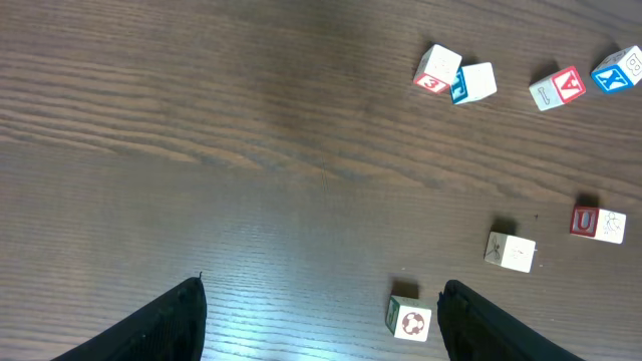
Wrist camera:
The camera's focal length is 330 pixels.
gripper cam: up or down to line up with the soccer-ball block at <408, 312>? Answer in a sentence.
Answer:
As shown by the wrist cam, the gripper reaches the soccer-ball block at <408, 312> in aim by moving down.
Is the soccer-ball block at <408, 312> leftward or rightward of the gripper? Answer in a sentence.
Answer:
To reach the soccer-ball block at <408, 312>, the hand has to go right.
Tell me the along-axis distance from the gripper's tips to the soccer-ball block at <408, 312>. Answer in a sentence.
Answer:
The remaining forward travel before the fingers are even with the soccer-ball block at <408, 312> is 13.8 cm.
